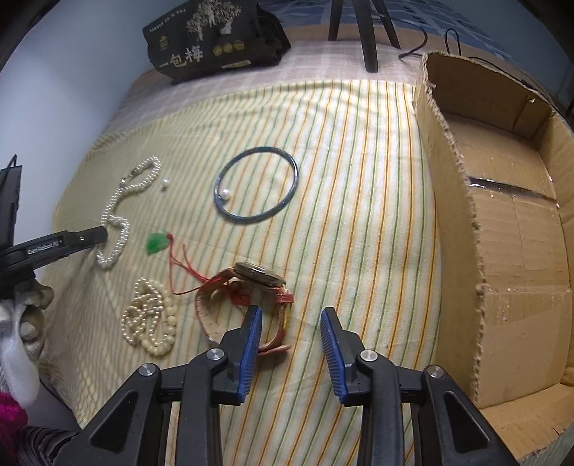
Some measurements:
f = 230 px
<question>in the picture how much farther away the spot at pixel x=108, y=192 is than the spot at pixel x=432, y=110
Measure in metres.</question>
<answer>0.149 m</answer>
<question>How far away does the spot at pixel x=405, y=191 sit from the point where this was shot in metres?</question>
<answer>0.143 m</answer>
<question>Let me know whether the spot at pixel x=226, y=154 is farther from the camera than 0.1 m.</question>
<answer>yes</answer>
<question>How far from the camera would you say the spot at pixel x=214, y=220 is in metres?</question>
<answer>0.174 m</answer>
<question>For my depth test, please say which of the spot at pixel x=142, y=93 and the spot at pixel x=456, y=280 is the farther object.</question>
<answer>the spot at pixel x=142, y=93</answer>
